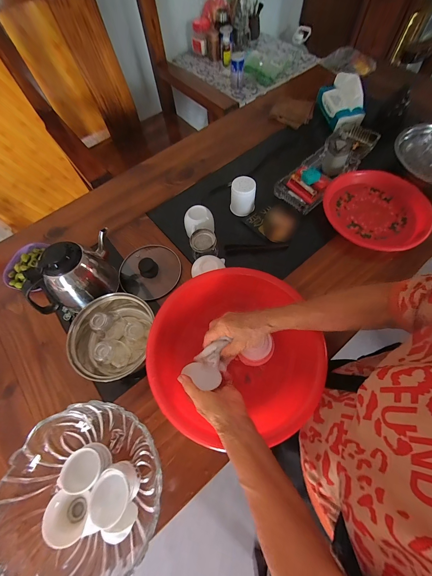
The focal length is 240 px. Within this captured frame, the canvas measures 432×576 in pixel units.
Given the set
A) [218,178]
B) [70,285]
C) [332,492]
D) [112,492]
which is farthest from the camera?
[218,178]

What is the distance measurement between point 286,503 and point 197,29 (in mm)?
1881

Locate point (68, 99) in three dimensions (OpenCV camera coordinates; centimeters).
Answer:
(-73.6, -93.6, 118.8)

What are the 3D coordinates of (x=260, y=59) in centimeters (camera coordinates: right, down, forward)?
(21.3, -110.0, 115.4)

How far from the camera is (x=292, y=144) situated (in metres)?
0.77

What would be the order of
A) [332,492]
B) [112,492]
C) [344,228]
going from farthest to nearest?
1. [344,228]
2. [112,492]
3. [332,492]

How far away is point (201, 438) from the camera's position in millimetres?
363

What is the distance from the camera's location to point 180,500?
40.5 centimetres

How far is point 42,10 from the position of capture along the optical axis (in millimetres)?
902

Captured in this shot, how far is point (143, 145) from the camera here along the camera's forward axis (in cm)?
131.8

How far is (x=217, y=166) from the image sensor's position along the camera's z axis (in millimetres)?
785

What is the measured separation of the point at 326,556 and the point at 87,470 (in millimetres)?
340

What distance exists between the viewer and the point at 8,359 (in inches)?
20.63

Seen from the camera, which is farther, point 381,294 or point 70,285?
point 70,285

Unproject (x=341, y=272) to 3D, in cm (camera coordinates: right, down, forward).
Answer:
(29.8, -3.6, 56.9)

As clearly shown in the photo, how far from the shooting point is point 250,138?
0.81 m

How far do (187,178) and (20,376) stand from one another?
0.64 metres

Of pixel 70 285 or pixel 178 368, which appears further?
pixel 70 285

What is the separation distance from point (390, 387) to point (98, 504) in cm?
42.6

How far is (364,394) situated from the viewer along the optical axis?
298 mm

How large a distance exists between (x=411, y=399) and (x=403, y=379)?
19 millimetres

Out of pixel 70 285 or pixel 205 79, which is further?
pixel 205 79

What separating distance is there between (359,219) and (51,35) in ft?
4.60
